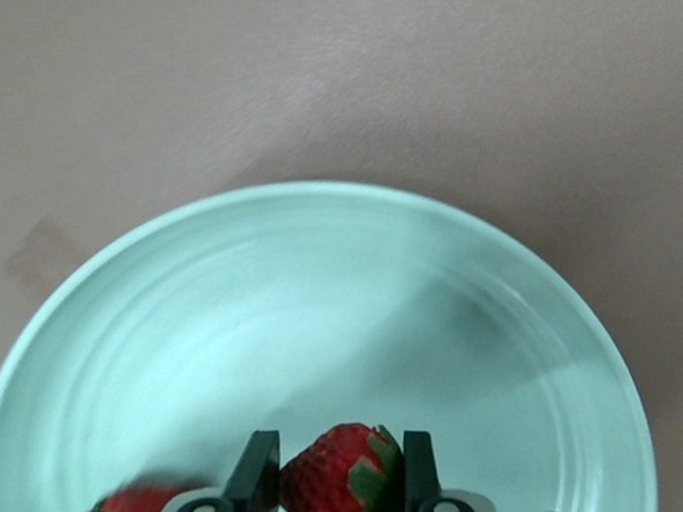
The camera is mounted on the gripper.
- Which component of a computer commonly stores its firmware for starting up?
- A flash memory chip on the motherboard
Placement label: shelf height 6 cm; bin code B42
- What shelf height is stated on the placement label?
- The stated shelf height is 6 cm.
- How far into the scene is the red strawberry at x=338, y=487, counting from the camera? I need it in centimeters. A rough figure will do. Answer in a sentence.
- The camera is 14 cm from the red strawberry at x=338, y=487.
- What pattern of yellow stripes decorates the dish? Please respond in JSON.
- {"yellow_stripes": false, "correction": "The dish has no yellow stripes; it is a plain pale green-blue color."}
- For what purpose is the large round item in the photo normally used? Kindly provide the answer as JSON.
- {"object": "plate", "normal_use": "holding and serving food"}
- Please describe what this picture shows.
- A gripper with dark fingers is positioned around a red strawberry over a pale turquoise plate, with another red fruit partly visible at the lower edge.
